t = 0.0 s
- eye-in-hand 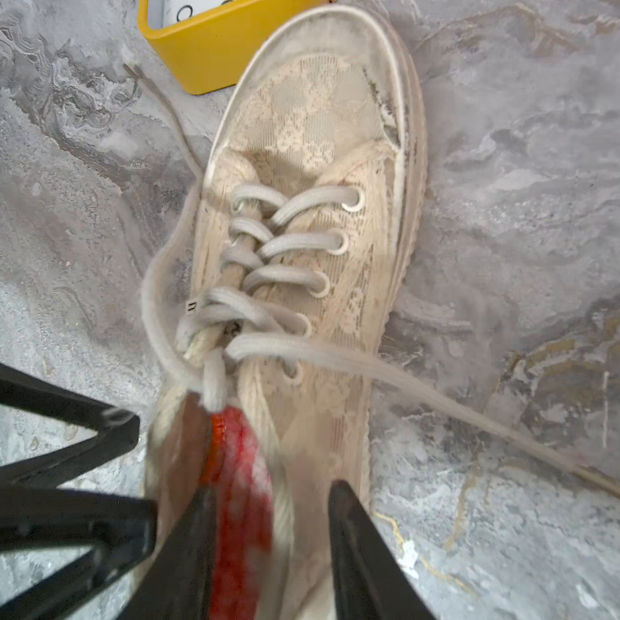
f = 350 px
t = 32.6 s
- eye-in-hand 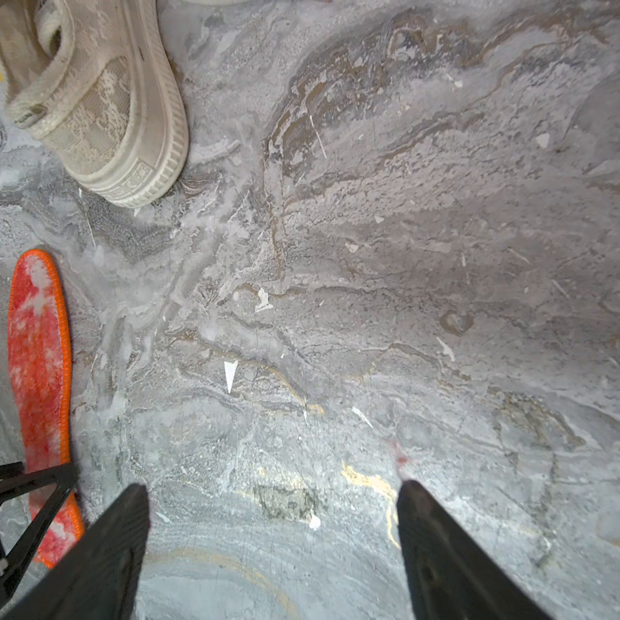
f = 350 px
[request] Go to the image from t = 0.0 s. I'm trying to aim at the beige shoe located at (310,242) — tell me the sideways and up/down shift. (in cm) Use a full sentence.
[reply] To point right at the beige shoe located at (310,242), I need to shift 1.2 cm right and 5.0 cm up.
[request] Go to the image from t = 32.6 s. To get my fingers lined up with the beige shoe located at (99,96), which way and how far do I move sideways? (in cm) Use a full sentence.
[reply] Taken left-right from the claw, the beige shoe located at (99,96) is located 9.6 cm left.
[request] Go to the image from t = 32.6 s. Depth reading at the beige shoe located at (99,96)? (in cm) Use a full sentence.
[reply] The distance between the lens and the beige shoe located at (99,96) is 18.6 cm.
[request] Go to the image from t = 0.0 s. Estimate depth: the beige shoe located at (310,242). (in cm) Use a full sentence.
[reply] The estimated depth of the beige shoe located at (310,242) from the camera is 12.9 cm.
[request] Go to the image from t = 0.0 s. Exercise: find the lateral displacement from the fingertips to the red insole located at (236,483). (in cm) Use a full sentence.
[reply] Compared with the fingertips, the red insole located at (236,483) sits off to the side by 1.2 cm left.
